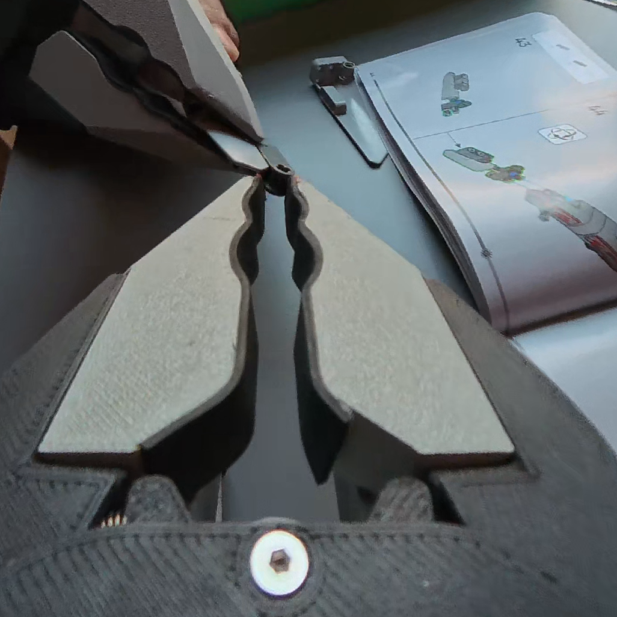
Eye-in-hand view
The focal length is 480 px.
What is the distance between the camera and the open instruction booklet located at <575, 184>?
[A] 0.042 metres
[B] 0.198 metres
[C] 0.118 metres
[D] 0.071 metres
[B] 0.198 metres

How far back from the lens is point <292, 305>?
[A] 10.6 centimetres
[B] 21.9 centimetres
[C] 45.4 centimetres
[B] 21.9 centimetres

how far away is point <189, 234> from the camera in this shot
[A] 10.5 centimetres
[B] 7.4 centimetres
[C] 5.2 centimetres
[A] 10.5 centimetres

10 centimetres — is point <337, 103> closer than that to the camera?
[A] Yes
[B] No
[B] No

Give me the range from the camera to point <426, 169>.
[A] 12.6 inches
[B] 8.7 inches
[B] 8.7 inches

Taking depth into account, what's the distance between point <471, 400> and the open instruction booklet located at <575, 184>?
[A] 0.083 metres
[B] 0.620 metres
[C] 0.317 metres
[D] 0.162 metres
[D] 0.162 metres

